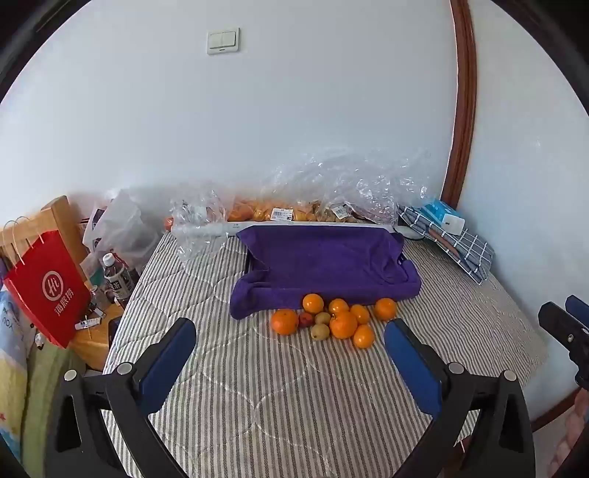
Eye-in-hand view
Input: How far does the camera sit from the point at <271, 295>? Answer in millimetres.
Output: Roughly 358 mm
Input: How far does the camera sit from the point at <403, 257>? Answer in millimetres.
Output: Roughly 446 mm
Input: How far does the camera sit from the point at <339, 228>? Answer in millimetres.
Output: Roughly 530 mm
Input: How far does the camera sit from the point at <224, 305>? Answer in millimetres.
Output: Roughly 371 mm
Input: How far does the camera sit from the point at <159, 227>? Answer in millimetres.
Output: Roughly 669 mm
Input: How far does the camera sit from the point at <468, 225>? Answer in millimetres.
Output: Roughly 635 mm
